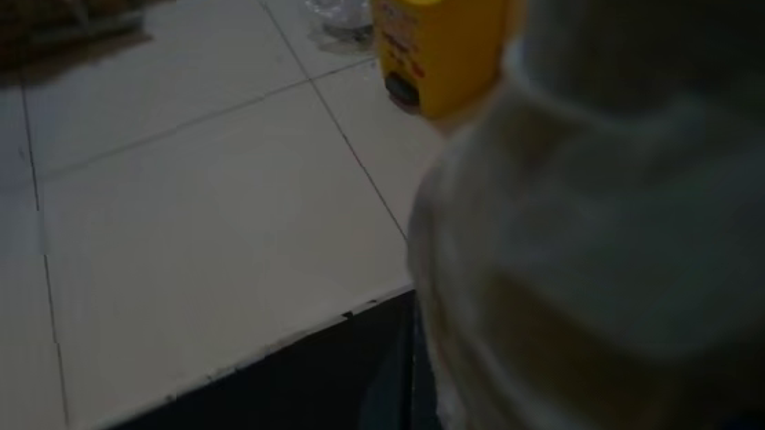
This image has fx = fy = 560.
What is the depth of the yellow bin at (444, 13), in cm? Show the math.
True size: about 22.4 cm
Opposite edges: (375, 28), (506, 0)
Apparent size = sqrt((506 - 375)^2 + (28 - 0)^2) = 134 px
Depth = focal length * true size / apparent size = 560 * 22.4 / 134 = 93.6 cm
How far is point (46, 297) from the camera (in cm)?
84.8
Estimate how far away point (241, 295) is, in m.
0.841
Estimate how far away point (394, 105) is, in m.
1.053
